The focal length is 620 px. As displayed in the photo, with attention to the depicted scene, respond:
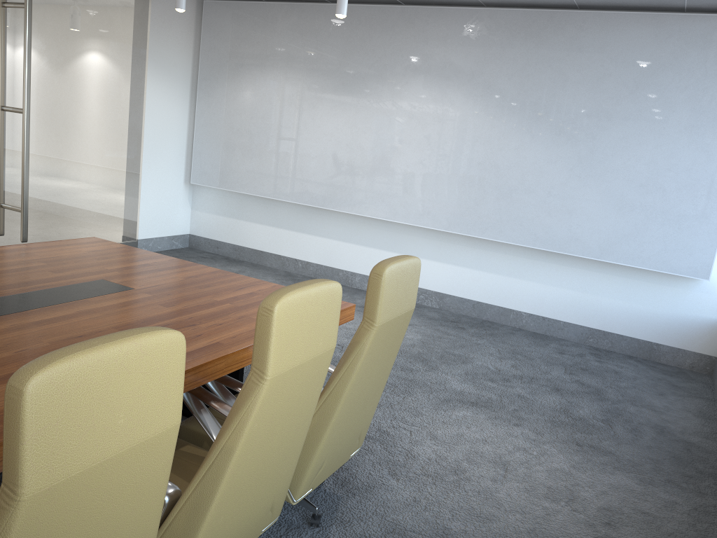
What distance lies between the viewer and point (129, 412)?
1384 mm

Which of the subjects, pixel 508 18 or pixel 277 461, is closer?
pixel 277 461

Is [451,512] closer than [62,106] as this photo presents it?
Yes

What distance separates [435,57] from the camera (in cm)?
703

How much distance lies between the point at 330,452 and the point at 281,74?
616cm

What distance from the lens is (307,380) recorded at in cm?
217

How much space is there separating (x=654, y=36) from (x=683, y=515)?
4509 mm

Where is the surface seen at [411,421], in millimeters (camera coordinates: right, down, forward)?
(374, 1078, 4393)

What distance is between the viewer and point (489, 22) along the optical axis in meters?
6.71

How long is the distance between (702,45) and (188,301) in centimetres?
535

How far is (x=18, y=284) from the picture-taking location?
3.37 m

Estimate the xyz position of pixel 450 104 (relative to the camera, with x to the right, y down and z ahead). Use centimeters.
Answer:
(104, -186, 702)

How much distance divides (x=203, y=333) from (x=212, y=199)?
249 inches

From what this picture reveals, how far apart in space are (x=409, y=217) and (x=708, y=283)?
3233mm

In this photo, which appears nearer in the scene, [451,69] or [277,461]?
[277,461]

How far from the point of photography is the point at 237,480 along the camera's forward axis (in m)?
2.05

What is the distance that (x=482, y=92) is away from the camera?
6.84 m

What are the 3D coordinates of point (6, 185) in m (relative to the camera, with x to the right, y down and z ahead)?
(-3.73, -0.88, 6.58)

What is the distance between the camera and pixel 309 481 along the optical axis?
2775 mm

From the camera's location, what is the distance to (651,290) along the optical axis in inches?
257

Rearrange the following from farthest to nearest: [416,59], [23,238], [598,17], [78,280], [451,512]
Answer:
[416,59], [23,238], [598,17], [78,280], [451,512]

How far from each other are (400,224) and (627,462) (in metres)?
4.18

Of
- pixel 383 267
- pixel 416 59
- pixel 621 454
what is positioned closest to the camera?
pixel 383 267
